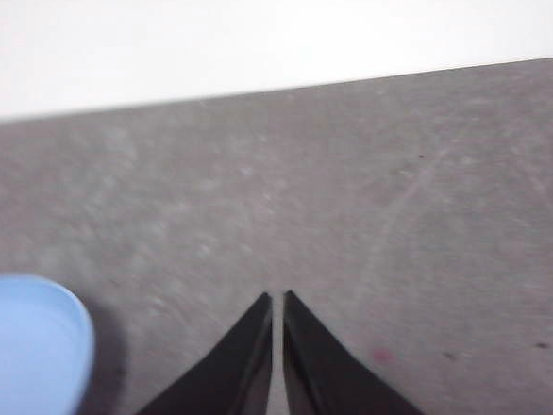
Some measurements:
Question: What's the distance to the blue plate at <18, 352> from the camera position? Use millimetres.
Answer: 282 millimeters

Question: How far is pixel <43, 410> from me, looking through this camera? Use millimetres.
Answer: 244 millimeters

Question: Along the viewing direction, how far away is pixel <325, 305>? Use millimetres.
Answer: 285 millimeters

Question: Work out how far pixel <465, 207> is from the camera's viewpoint. Use millimetres.
Answer: 354 millimeters

